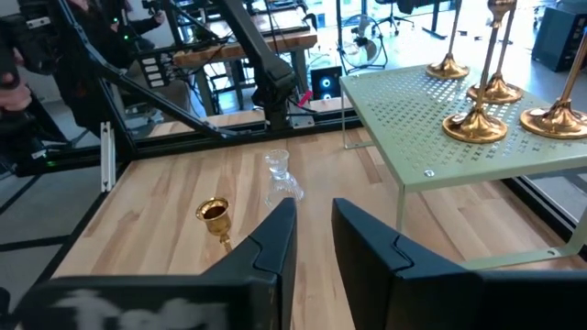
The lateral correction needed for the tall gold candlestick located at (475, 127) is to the right.
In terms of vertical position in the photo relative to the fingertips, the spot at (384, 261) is further down.
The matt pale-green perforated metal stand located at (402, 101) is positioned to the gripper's right.
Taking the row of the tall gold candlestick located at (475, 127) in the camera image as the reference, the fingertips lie below it.
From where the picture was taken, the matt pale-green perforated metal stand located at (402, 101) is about 439 millimetres away.
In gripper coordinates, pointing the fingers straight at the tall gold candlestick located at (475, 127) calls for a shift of 196 millimetres to the right and 24 millimetres down.
